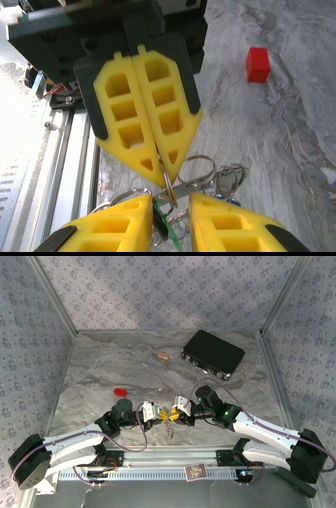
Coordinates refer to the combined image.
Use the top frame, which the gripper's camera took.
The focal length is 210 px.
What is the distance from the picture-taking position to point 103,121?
0.092 meters

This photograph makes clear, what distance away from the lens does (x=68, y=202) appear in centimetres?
24.7

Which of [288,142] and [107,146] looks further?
[288,142]

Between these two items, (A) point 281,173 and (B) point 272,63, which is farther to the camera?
(B) point 272,63

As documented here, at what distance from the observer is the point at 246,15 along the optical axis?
1.588 feet

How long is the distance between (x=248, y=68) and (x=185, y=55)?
301 millimetres

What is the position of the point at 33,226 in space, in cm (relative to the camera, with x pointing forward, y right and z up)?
(23.1, -15.4, -11.5)

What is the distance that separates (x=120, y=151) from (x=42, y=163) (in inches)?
9.51

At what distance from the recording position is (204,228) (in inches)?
2.44

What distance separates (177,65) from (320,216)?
9.73 inches

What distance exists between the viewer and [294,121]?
302 millimetres

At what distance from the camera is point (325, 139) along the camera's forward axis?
0.931 feet

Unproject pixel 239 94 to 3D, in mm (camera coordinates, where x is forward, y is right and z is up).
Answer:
(338, 117, 52)

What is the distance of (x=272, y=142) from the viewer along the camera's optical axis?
284 millimetres

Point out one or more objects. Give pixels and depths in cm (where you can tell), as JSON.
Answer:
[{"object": "blue key", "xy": [224, 199]}, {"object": "red block", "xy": [258, 64], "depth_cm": 33.6}, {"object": "green key", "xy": [171, 235]}]

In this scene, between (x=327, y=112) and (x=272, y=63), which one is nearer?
(x=327, y=112)

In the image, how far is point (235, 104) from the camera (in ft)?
1.071

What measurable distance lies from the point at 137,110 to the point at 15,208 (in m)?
0.251
